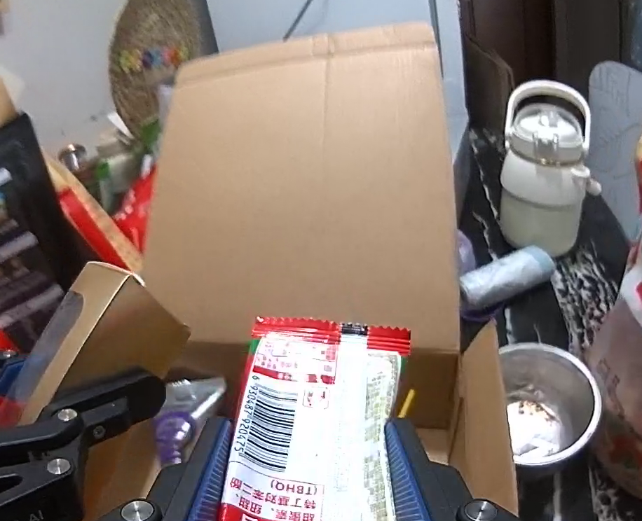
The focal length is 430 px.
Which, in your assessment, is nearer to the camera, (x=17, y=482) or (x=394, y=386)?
(x=17, y=482)

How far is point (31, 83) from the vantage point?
0.478m

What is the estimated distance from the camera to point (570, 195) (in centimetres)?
39.3

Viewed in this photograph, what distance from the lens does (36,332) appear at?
294 millimetres

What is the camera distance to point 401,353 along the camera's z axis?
0.146 metres

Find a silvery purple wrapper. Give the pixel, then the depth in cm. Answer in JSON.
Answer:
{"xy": [184, 417], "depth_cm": 27.3}

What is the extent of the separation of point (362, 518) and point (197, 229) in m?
0.254

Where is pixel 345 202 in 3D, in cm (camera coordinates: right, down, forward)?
(1.6, -3.9, 28.6)

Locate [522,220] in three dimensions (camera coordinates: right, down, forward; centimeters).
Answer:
(21.8, -4.8, 43.4)

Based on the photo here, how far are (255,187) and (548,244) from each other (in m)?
0.324

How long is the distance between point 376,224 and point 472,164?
1.562 ft

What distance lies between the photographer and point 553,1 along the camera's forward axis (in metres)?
2.622

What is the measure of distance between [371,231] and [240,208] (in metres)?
0.095

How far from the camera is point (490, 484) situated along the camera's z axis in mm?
158

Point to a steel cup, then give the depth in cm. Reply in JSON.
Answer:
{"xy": [546, 410], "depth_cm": 28.6}

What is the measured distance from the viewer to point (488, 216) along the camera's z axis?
541 mm

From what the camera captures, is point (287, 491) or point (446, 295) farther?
point (446, 295)

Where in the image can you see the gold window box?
[107, 325]

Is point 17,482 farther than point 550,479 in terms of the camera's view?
No

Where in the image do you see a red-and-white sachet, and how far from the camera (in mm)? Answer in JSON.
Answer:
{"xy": [310, 508], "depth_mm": 93}

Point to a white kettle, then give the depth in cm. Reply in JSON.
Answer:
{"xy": [542, 178], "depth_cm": 39.4}

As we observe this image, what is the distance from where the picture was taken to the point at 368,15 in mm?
757
